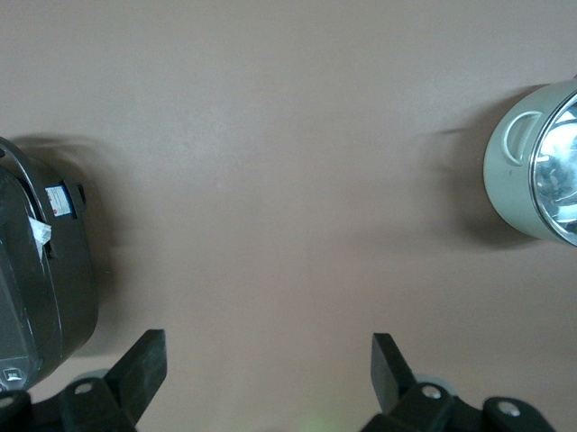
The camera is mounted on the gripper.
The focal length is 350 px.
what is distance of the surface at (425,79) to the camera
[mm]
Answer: Roughly 565 mm.
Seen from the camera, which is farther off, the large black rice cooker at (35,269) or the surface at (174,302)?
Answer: The surface at (174,302), by depth.
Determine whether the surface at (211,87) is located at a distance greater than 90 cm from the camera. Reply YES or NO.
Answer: NO
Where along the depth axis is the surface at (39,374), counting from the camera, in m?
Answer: 0.499 m, roughly.
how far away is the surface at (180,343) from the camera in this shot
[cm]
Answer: Roughly 65.7 cm from the viewpoint.
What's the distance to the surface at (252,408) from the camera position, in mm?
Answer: 678 mm.
